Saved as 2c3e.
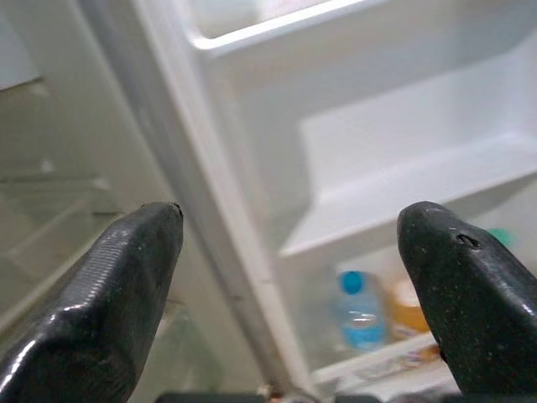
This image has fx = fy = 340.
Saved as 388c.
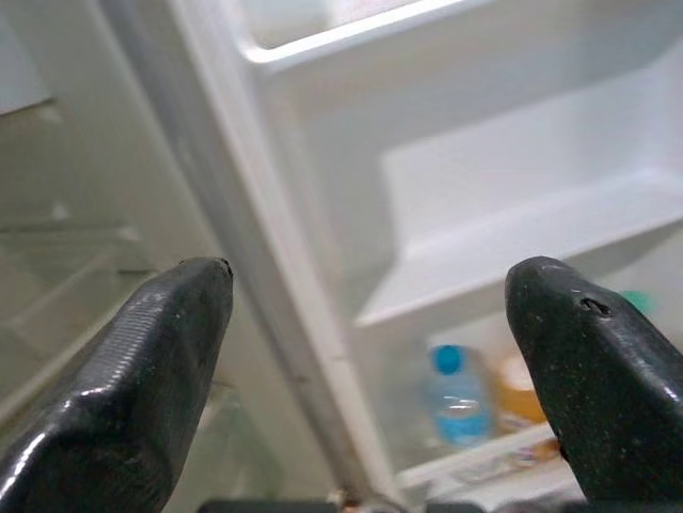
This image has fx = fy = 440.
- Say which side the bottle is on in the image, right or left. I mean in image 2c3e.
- right
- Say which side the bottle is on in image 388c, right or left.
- right
